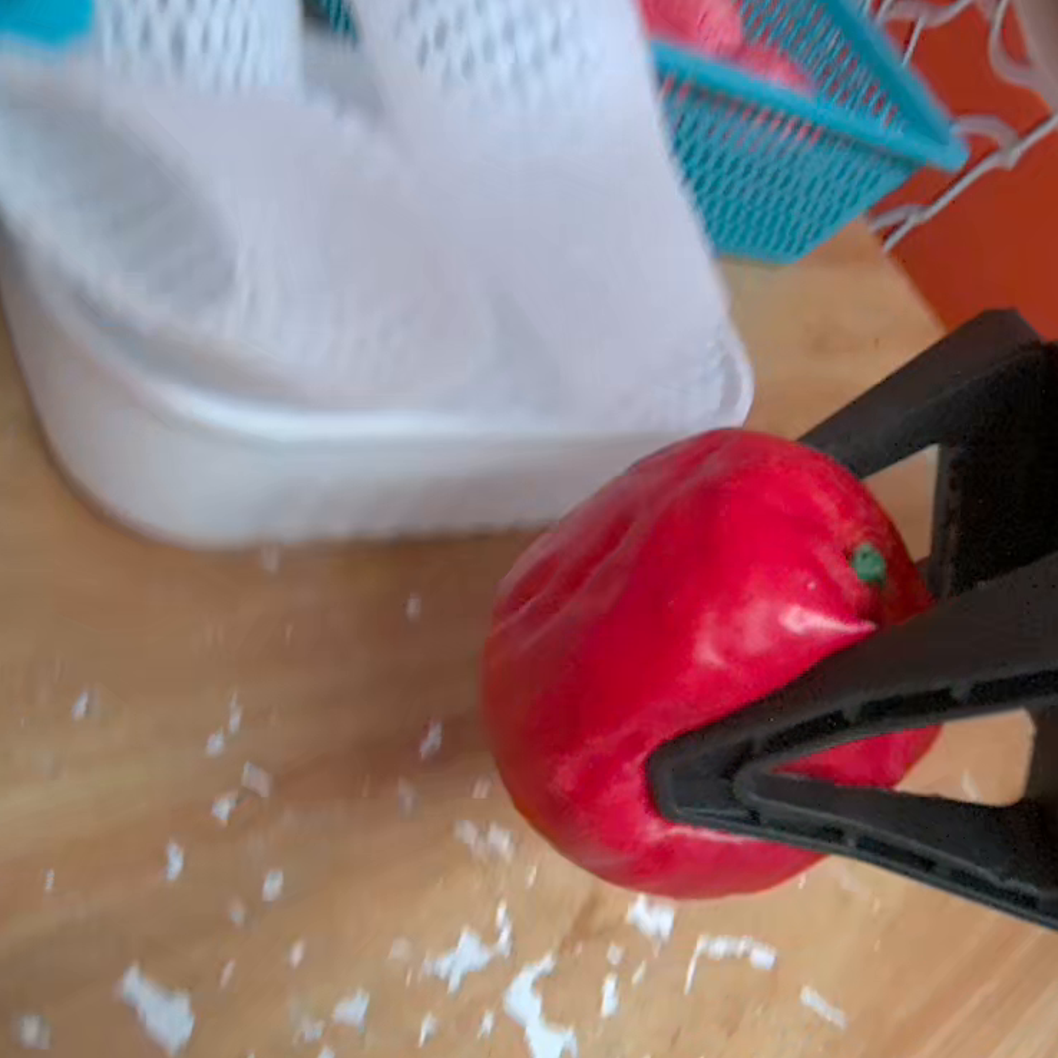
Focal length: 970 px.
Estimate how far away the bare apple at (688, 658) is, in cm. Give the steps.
True span ≈ 8.4 cm
Opposite edges: (595, 875), (784, 439)
Span in pixels = sqrt((784 - 595)^2 + (875 - 439)^2) = 475 px
Distance = focal length * true span / span in pixels = 970 * 8.4 / 475 = 17.2 cm
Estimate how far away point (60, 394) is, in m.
0.238
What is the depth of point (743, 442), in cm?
17.7
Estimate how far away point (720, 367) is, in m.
0.347
